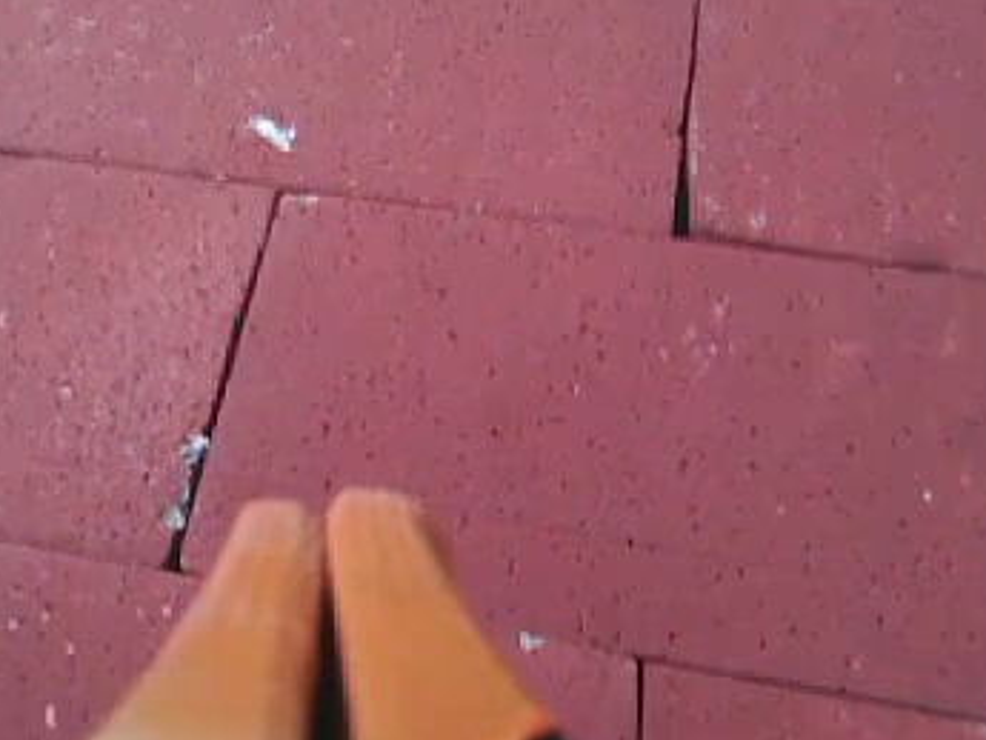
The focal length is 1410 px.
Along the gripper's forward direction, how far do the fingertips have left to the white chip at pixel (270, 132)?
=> about 30.4 centimetres
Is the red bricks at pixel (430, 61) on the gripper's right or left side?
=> right
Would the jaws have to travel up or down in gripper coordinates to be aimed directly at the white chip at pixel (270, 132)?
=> down
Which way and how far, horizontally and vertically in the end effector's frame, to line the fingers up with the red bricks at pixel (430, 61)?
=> right: 3.2 centimetres; down: 3.1 centimetres
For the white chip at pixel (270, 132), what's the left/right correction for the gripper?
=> left: 1.7 centimetres
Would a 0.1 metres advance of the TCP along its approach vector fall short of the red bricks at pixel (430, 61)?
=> yep
